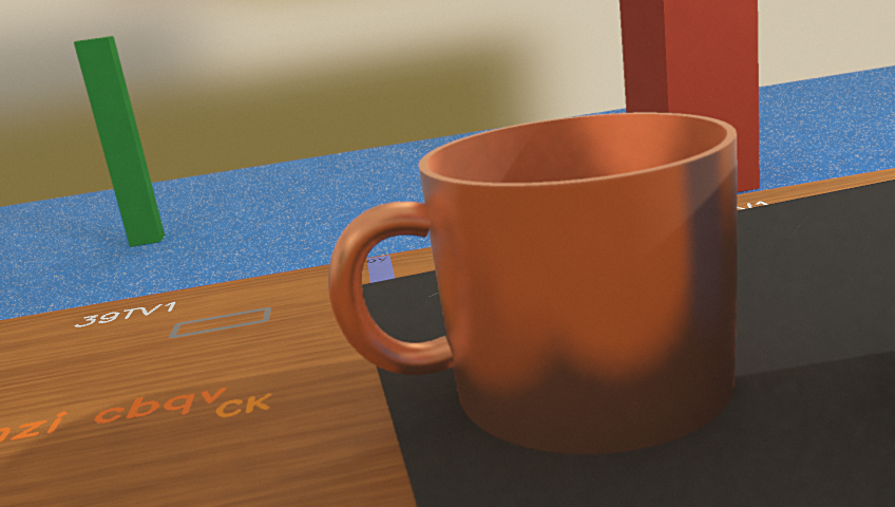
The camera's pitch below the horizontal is 18°.
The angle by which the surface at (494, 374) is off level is 88°.
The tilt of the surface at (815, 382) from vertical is 90°.
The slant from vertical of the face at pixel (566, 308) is 1°.
